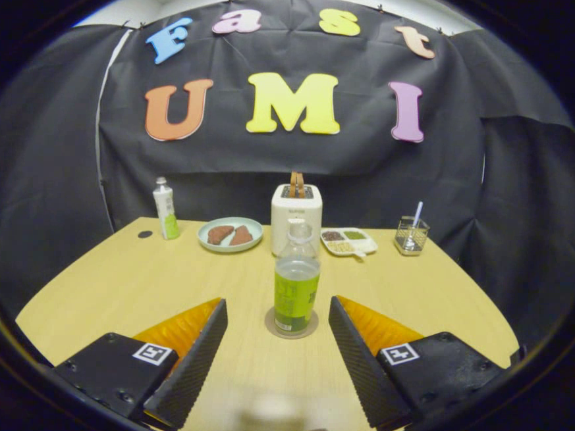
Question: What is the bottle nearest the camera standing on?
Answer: A round coaster

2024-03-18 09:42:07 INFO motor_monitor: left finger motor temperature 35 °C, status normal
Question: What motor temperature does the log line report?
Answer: The log line reports a motor temperature of 35 °C.

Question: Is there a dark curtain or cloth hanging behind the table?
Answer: Yes, a dark cloth hangs behind the table.

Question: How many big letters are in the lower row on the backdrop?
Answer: There are three letters in the lower row.

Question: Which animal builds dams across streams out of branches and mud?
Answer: Beavers build dams across streams out of branches and mud.

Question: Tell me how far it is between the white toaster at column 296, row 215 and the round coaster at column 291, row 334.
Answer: 27.5 cm

